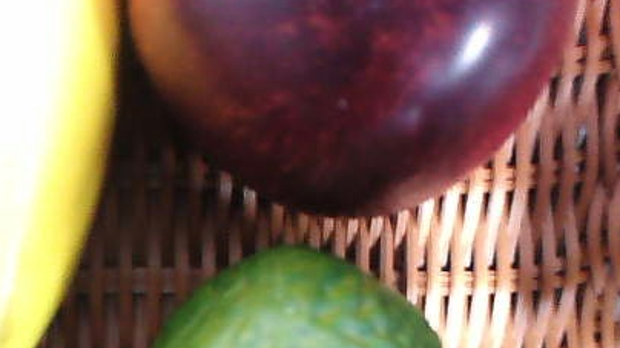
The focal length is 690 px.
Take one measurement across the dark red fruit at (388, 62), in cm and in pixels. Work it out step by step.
Physical size ≈ 6.1 cm
Edge pixels: (143, 62), (559, 62)
Size in the image = 559 - 143 = 416 px
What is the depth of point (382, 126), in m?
0.093
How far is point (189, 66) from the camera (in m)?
0.099
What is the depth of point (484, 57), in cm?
8.8
